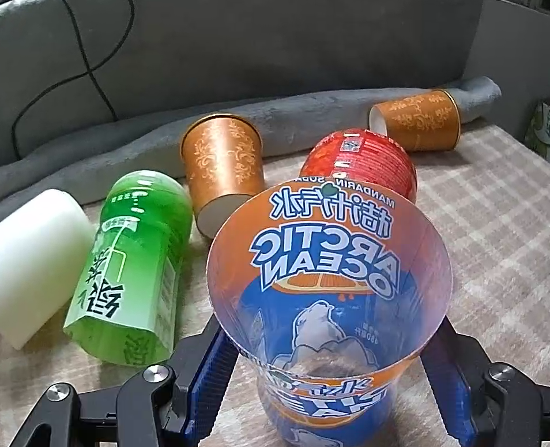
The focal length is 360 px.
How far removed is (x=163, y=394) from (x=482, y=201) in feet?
1.07

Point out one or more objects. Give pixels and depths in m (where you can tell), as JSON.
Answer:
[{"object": "white cup", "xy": [24, 262]}, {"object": "green cup", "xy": [132, 266], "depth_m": 0.178}, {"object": "red noodle cup", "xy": [364, 169], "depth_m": 0.200}, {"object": "orange-and-blue Arctic Ocean cup", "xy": [328, 319], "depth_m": 0.128}, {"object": "plaid blanket", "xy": [508, 266], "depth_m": 0.238}]

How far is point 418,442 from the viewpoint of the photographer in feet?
0.50

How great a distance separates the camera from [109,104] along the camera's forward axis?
29.9 centimetres

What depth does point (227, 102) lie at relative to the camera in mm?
346

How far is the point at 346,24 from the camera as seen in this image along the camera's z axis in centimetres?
33.8

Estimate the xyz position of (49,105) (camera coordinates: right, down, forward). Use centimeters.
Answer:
(-21.7, -10.6, 27.2)

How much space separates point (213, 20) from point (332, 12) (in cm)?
12.7

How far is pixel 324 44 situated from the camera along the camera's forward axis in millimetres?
346

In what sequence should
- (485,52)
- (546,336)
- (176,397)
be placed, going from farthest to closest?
1. (485,52)
2. (546,336)
3. (176,397)

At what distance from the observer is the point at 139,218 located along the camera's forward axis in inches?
7.90

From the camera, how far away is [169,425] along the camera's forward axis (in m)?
0.07

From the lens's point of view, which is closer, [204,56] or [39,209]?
[39,209]

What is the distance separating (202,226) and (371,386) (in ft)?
0.61

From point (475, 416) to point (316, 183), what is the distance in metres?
0.08

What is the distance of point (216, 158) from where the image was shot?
0.823 ft

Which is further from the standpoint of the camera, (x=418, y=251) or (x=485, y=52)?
(x=485, y=52)

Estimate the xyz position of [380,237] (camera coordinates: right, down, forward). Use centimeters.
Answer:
(3.4, 0.5, 11.0)
